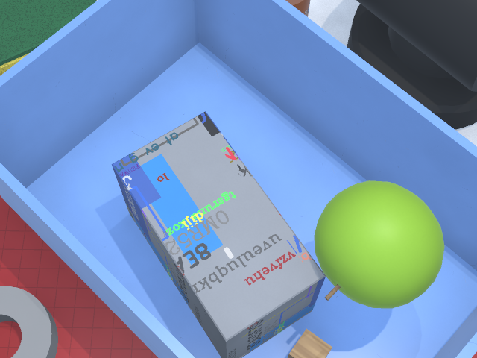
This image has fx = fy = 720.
checking depth order, the point at (79, 137) or the box located at (218, 236) nearer the camera? -> The box located at (218, 236).
Depth estimate for the point at (161, 172), please. -> Approx. 44.1 cm.
does the point at (168, 199) exceed 20 cm in distance from the camera
Yes or no? -> Yes.
How far off is the point at (245, 249) from whoever took this picture? -> Approx. 42.1 cm.
From this vantage point, how far off is the point at (202, 283)? -> Approx. 41.3 cm.
